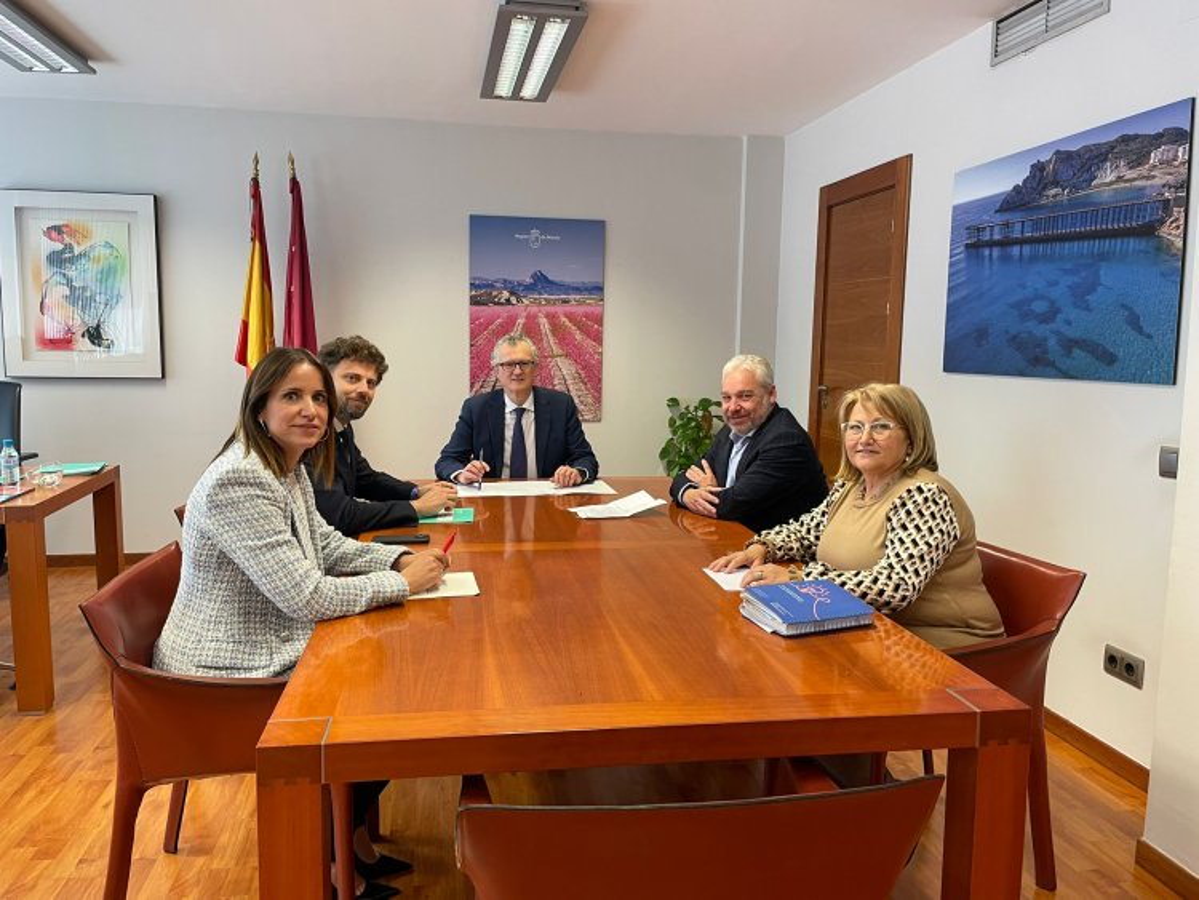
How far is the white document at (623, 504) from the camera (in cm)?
283.0
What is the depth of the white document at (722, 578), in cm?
201.2
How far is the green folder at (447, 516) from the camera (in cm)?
267.4
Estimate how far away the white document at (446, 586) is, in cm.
190.7
